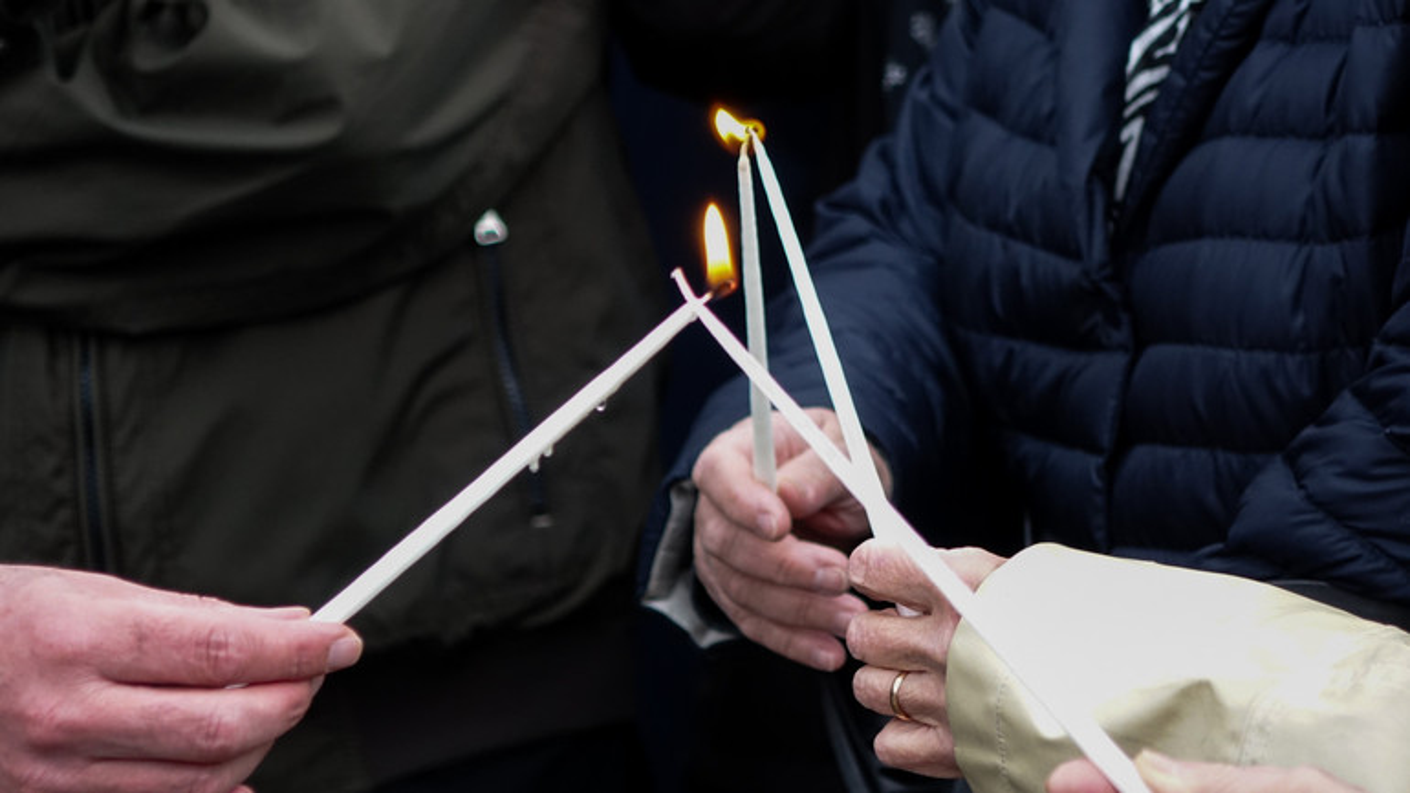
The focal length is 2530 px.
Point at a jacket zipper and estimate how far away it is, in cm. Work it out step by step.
Position in the image: (508, 363)
Endpoints: (486, 213), (541, 528)
Size in the image = √((541 − 486)² + (528 − 213)²) = 320 px
Real size ≈ 14.1 cm
Distance from the camera = focal length × real size ÷ size in the image = 2530 × 14.1 ÷ 320 = 111.5 cm
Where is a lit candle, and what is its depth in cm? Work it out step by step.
Position in the image: (506, 467)
Endpoints: (323, 621), (729, 277)
Size in the image = √((729 − 323)² + (621 − 277)²) = 532 px
Real size ≈ 16.4 cm
Distance from the camera = focal length × real size ÷ size in the image = 2530 × 16.4 ÷ 532 = 78.0 cm
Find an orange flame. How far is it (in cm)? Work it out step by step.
Position in the image: (718, 253)
Endpoints: (711, 204), (722, 295)
Size in the image = √((722 − 711)² + (295 − 204)²) = 92 px
Real size ≈ 3.1 cm
Distance from the camera = focal length × real size ÷ size in the image = 2530 × 3.1 ÷ 92 = 85.2 cm
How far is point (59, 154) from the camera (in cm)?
101.8
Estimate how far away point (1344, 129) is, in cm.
88.4
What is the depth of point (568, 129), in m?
1.135
